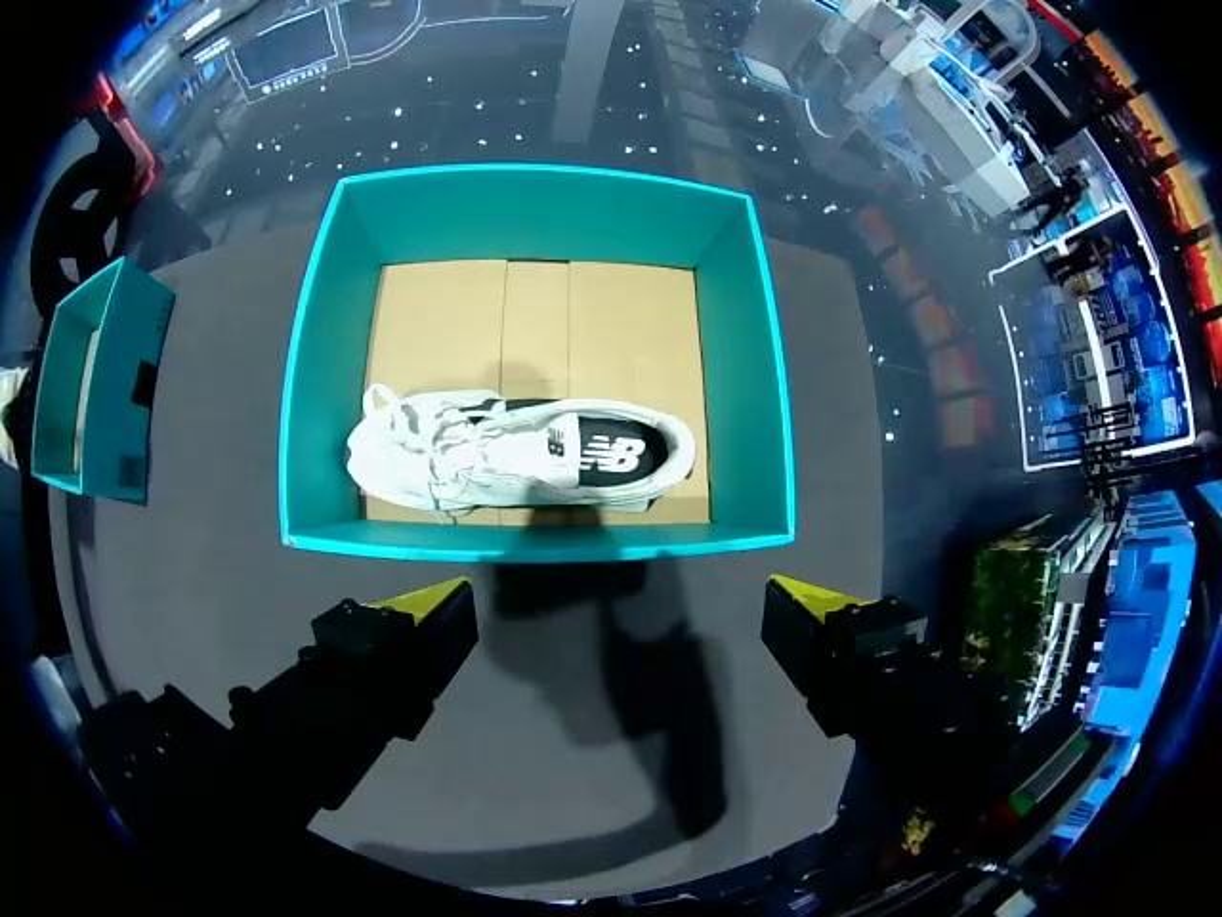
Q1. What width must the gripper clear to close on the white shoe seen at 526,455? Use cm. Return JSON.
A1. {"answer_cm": 7.4}

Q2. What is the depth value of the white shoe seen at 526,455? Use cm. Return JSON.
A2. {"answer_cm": 28.0}

